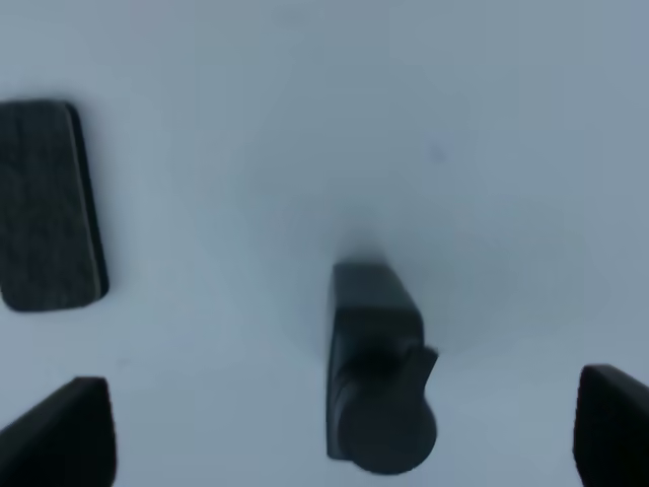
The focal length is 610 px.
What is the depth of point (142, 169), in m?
0.316
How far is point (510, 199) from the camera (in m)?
0.323
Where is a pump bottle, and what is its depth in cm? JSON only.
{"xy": [376, 374], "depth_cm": 20.1}
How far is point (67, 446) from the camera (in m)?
0.101
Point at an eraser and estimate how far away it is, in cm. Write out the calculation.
Pixel: (46, 202)
Opposite edges: (54, 100), (54, 309)
Size in pixels = 309 - 100 = 209 px
True size ≈ 10.5 cm
Distance from the camera = focal length · true size / size in pixels = 610 · 10.5 / 209 = 30.6 cm
